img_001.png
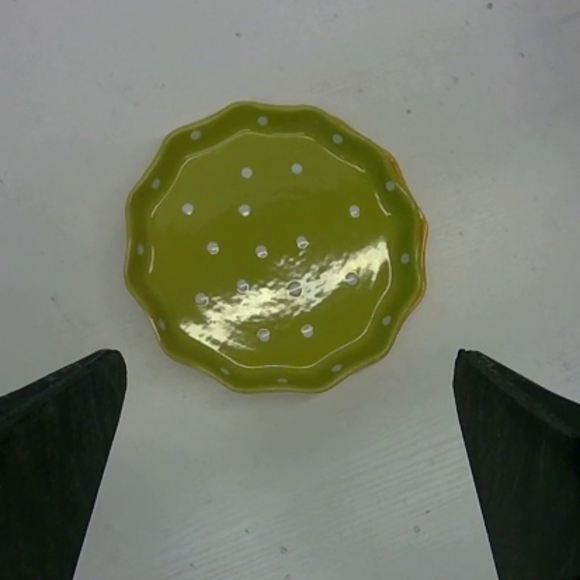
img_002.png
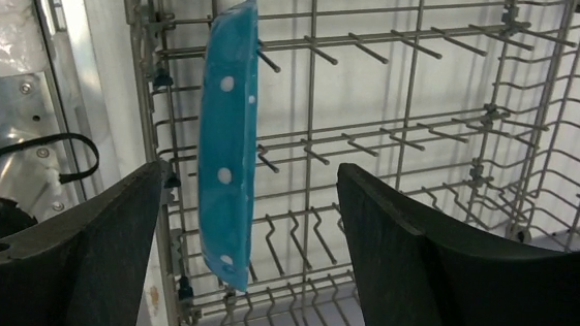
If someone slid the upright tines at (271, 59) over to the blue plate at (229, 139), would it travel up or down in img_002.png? Down.
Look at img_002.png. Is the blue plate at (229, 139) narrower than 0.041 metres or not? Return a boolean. True
